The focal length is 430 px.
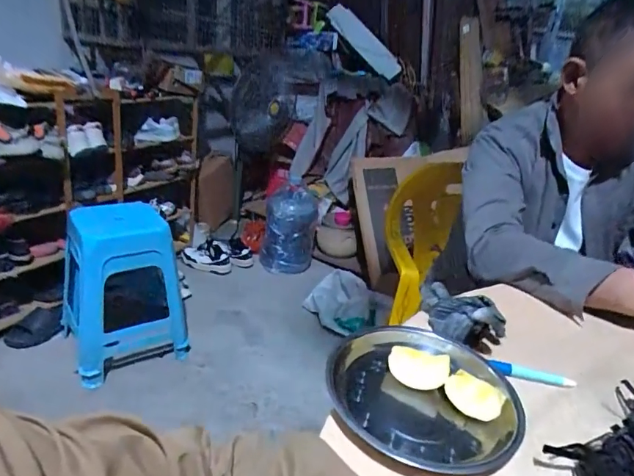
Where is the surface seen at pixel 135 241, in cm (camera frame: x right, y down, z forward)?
(-60.4, 1.1, 143.4)

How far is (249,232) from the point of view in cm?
271.2

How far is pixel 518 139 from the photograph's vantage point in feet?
2.970

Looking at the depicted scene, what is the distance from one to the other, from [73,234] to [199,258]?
925 millimetres

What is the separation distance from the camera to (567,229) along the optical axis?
35.30 inches

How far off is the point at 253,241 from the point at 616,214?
2055 millimetres

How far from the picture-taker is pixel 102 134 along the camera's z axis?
1.788 m

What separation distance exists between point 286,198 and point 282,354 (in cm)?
92.6

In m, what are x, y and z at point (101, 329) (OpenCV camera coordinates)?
(-0.736, 0.312, 1.473)

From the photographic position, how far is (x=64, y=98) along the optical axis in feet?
5.566

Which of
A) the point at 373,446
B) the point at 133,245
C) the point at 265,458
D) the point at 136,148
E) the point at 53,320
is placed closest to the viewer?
the point at 265,458

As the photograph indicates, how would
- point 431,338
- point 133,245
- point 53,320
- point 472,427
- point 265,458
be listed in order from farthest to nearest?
1. point 53,320
2. point 133,245
3. point 431,338
4. point 472,427
5. point 265,458

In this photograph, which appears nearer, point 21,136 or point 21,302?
point 21,136

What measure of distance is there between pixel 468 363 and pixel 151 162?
2.051 metres

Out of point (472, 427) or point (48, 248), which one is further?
point (48, 248)

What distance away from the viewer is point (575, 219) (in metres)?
0.899

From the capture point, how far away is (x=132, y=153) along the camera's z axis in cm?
215.7

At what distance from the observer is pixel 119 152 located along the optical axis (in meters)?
1.908

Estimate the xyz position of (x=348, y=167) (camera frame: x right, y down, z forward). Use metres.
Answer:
(0.192, -0.436, 2.656)

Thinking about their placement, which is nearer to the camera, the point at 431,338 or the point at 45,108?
the point at 431,338

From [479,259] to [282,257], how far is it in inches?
67.23

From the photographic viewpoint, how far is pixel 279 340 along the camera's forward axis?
1919 millimetres

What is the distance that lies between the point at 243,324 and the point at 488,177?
4.786ft
